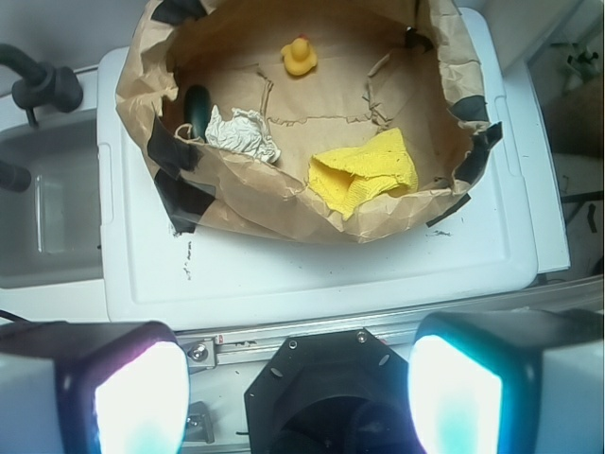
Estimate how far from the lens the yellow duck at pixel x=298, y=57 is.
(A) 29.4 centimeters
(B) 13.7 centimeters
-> (A)
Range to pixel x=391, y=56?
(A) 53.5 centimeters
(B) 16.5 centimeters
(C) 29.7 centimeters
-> (C)
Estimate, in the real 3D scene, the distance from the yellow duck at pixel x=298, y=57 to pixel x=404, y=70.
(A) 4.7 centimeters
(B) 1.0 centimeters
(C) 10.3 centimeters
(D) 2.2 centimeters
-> (C)
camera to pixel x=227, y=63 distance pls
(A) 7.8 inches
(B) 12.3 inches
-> (B)
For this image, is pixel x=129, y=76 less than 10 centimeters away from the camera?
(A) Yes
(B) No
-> (B)
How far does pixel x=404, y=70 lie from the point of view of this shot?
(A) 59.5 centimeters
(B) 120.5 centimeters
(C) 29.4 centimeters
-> (C)
